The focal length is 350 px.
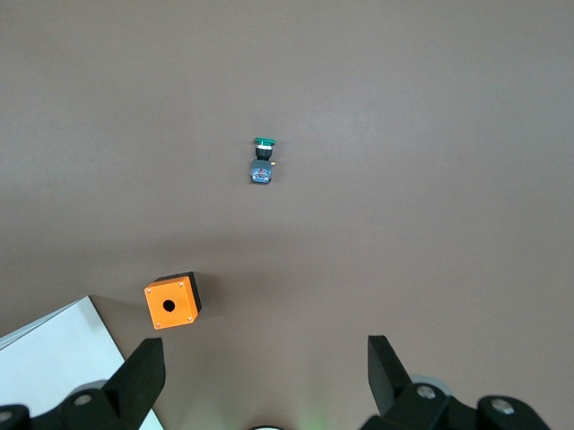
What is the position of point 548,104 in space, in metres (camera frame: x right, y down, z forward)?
(0.468, -0.202, 0.620)

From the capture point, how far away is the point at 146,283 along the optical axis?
66.8cm

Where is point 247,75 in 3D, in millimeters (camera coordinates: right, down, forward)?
(-75, -251, 617)

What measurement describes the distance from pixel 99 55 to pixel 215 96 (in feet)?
0.72

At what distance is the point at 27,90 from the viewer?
0.62 meters

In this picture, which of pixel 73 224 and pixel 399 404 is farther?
pixel 73 224

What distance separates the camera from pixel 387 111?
62.3 cm

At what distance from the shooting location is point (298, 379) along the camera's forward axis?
694 millimetres

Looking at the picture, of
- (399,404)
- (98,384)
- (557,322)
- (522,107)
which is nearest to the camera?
(399,404)

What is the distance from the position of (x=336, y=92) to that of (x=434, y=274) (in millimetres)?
388

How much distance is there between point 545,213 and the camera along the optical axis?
646mm

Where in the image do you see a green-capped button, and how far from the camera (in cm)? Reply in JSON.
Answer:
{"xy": [261, 159], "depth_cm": 62.3}

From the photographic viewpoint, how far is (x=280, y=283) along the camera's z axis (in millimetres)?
668

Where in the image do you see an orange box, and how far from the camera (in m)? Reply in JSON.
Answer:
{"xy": [171, 303], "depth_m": 0.619}

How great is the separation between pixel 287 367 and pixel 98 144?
0.56m

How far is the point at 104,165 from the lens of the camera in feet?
2.10

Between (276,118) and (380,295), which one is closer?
(276,118)

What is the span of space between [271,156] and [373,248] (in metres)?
0.26

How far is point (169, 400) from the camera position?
0.70 metres
